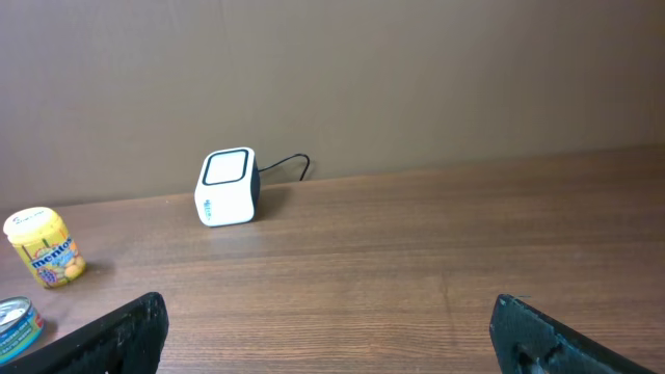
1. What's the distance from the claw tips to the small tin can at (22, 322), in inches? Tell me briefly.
The small tin can at (22, 322) is located 16.8 in from the end effector's fingertips.
